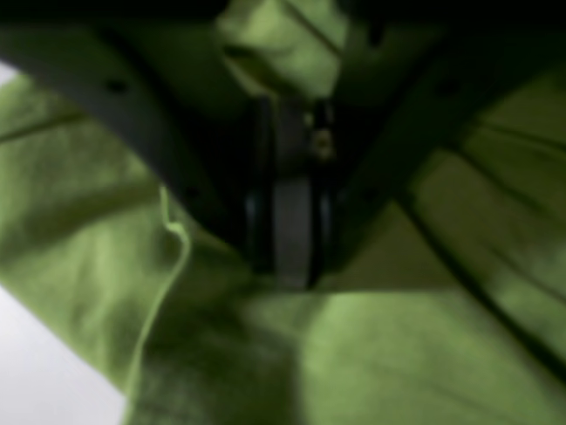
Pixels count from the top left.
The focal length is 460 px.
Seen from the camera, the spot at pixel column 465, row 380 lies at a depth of 0.11 m.
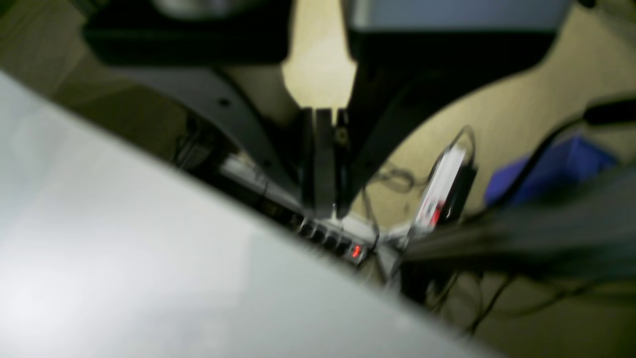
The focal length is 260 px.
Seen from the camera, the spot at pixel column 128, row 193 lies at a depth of 0.16 m.
